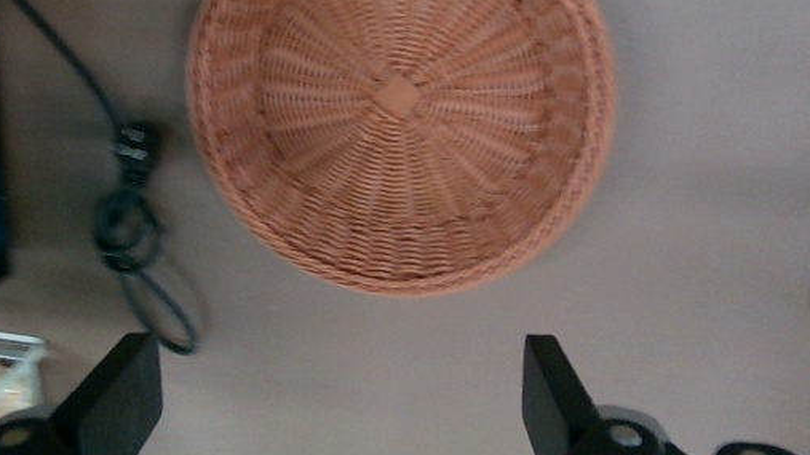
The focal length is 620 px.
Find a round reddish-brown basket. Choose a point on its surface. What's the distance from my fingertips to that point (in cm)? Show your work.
Where the fingertips would meet: at (346, 344), depth ≈ 16.3 cm
Round reddish-brown basket: at (405, 82), depth ≈ 46.1 cm
Ahead = object depth − fingertip depth = 46.1 − 16.3 = 29.8 cm
Right of the fingertips ≈ 2.1 cm
Down from the fingertips ≈ -10.0 cm
Total distance = √(ahead² + right² + down²) = √(29.8² + 2.1² + (-10.0)²) = 31.5 cm
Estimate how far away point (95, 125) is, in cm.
51.9
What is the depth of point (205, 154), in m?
0.459
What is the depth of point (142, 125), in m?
0.503
